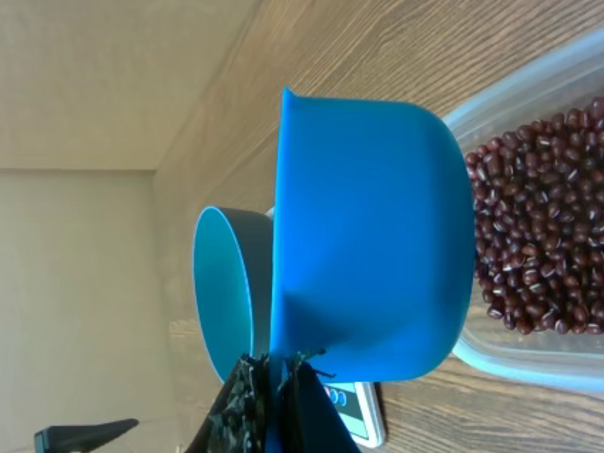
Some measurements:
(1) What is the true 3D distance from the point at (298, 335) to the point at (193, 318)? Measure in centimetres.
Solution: ~84.8 centimetres
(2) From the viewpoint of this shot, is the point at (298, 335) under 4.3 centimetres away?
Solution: No
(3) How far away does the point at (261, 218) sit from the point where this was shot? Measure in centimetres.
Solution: ~40.9 centimetres
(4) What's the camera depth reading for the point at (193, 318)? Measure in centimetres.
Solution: ~90.3 centimetres
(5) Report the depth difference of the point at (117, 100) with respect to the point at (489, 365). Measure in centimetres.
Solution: ~52.3 centimetres
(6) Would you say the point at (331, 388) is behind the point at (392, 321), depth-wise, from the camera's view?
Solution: Yes
